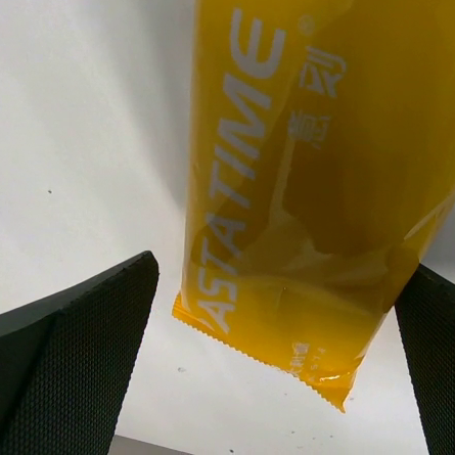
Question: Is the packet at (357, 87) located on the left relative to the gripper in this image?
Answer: No.

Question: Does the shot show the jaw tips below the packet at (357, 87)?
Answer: Yes.

